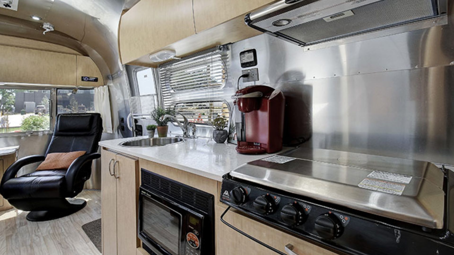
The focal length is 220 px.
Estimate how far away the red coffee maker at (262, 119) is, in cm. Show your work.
Edges: (259, 85), (259, 154)
True size ≈ 37.7 cm
Apparent size = 154 - 85 = 69 px
Depth = focal length * true size / apparent size = 220 * 37.7 / 69 = 120.2 cm
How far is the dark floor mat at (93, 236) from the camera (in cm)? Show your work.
Edges: (99, 218), (100, 252)
True size ≈ 35.1 cm
Apparent size = sqrt((100 - 99)^2 + (252 - 218)^2) = 34 px
Depth = focal length * true size / apparent size = 220 * 35.1 / 34 = 227.1 cm
